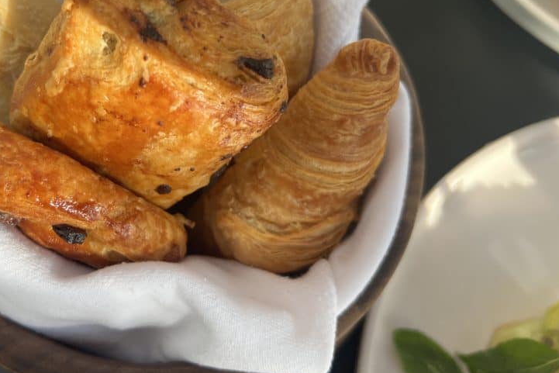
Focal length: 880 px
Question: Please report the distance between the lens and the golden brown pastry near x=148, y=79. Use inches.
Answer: 11.3 inches from the camera.

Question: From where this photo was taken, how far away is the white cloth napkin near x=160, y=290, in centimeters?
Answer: Depth: 30.1 centimeters.

